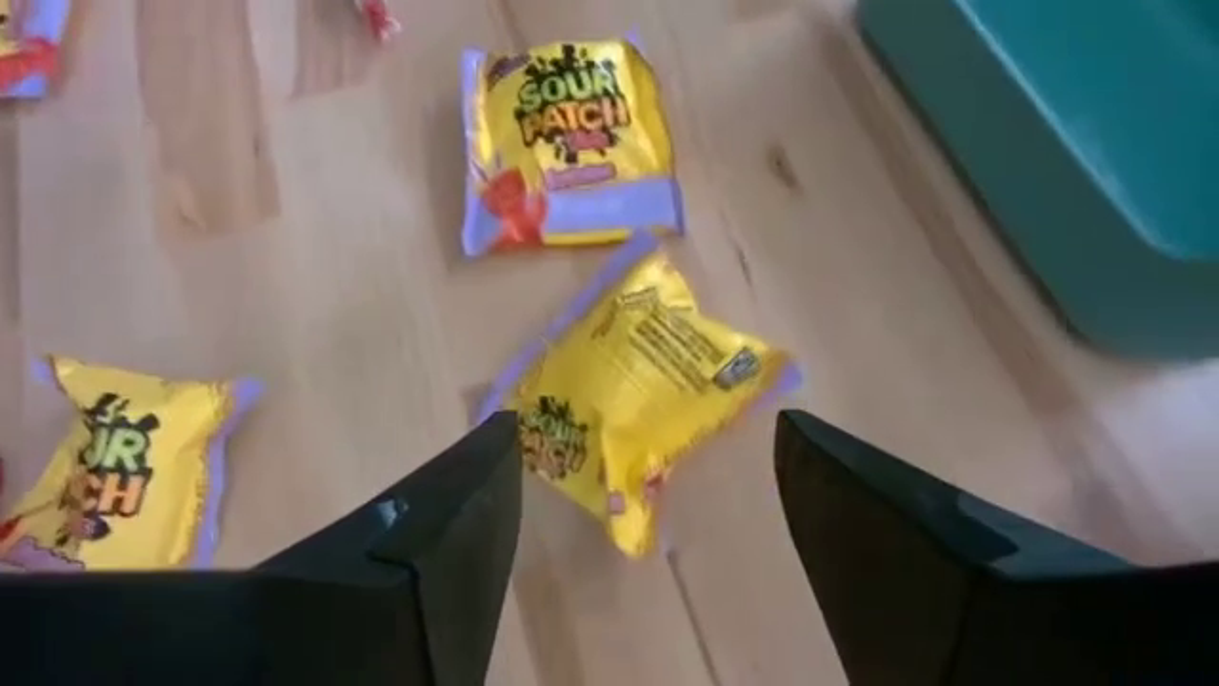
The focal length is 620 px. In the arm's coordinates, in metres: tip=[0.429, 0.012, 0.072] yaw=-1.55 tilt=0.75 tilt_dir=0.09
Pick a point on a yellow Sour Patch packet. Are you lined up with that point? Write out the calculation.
Yellow Sour Patch packet: at (568, 145)
Where the gripper would land if lowered vertically: (658, 496)
Offset right in the image ≈ -0.027 m
Offset up in the image ≈ 0.113 m
Image right, in the arm's axes = (cos(yaw), sin(yaw)) = (cos(-1.55), sin(-1.55)) = (0.021, -1.000)
Image up, in the arm's axes = (-sin(yaw), cos(yaw)) = (1.000, 0.021)
Move = offset right · image right + offset up · image up = -0.027 · (0.021, -1.000) + 0.113 · (1.000, 0.021) = (0.112, 0.029) m
Goal = tip + move = (0.429, 0.012) + (0.112, 0.029) = (0.541, 0.041) m
Length of the move = √(0.112² + 0.029²) = 0.116 m
Lined up (within 0.02 m)? 0.116 ≥ 0.02, so no
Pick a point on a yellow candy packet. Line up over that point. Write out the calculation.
Yellow candy packet: at (637, 378)
Where the gripper would land if lowered vertically: (658, 496)
Offset right in the image ≈ -0.005 m
Offset up in the image ≈ 0.028 m
Image right, in the arm's axes = (cos(yaw), sin(yaw)) = (cos(-1.55), sin(-1.55)) = (0.021, -1.000)
Image up, in the arm's axes = (-sin(yaw), cos(yaw)) = (1.000, 0.021)
Move = offset right · image right + offset up · image up = -0.005 · (0.021, -1.000) + 0.028 · (1.000, 0.021) = (0.028, 0.006) m
Goal = tip + move = (0.429, 0.012) + (0.028, 0.006) = (0.457, 0.018) m
Length of the move = √(0.028² + 0.006²) = 0.029 m
Already lined up (within 0.02 m)? 0.029 ≥ 0.02, so no
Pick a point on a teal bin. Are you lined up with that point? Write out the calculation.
Teal bin: at (1059, 88)
Where the gripper would land if lowered vertically: (658, 496)
Offset right in the image ≈ 0.152 m
Offset up in the image ≈ 0.149 m
Image right, in the arm's axes = (cos(yaw), sin(yaw)) = (cos(-1.55), sin(-1.55)) = (0.021, -1.000)
Image up, in the arm's axes = (-sin(yaw), cos(yaw)) = (1.000, 0.021)
Move = offset right · image right + offset up · image up = 0.152 · (0.021, -1.000) + 0.149 · (1.000, 0.021) = (0.152, -0.149) m
Goal = tip + move = (0.429, 0.012) + (0.152, -0.149) = (0.581, -0.137) m
Length of the move = √(0.152² + (-0.149)²) = 0.213 m
Lined up (within 0.02 m)? 0.213 ≥ 0.02, so no
